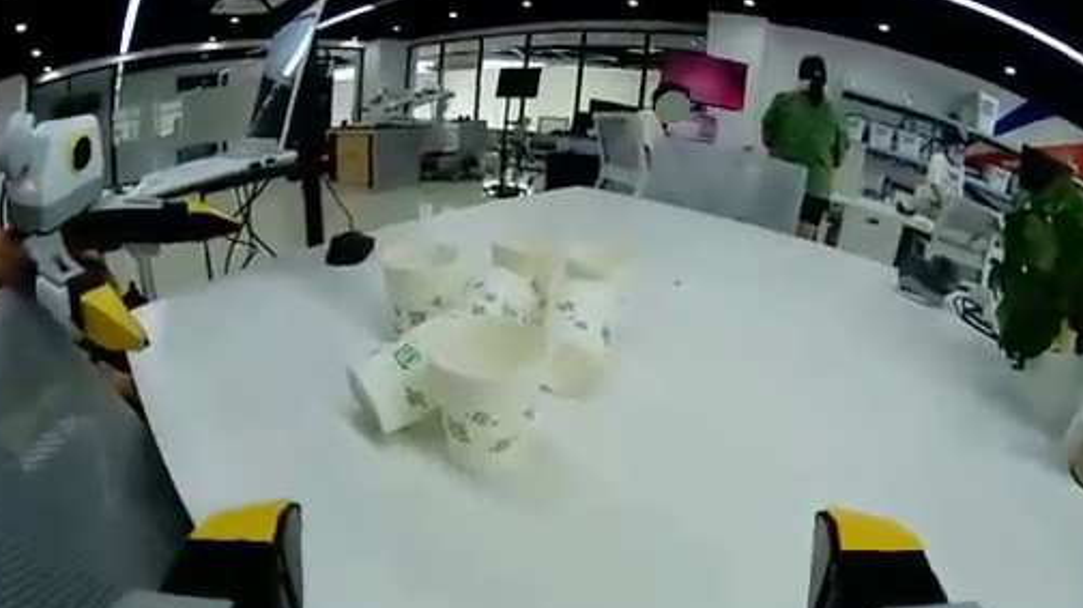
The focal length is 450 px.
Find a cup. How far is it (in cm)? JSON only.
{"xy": [488, 364], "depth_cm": 24.9}
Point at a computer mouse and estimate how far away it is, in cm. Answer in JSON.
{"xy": [349, 248], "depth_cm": 61.5}
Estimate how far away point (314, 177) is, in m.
0.736
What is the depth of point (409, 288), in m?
0.377
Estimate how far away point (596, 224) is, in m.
0.924
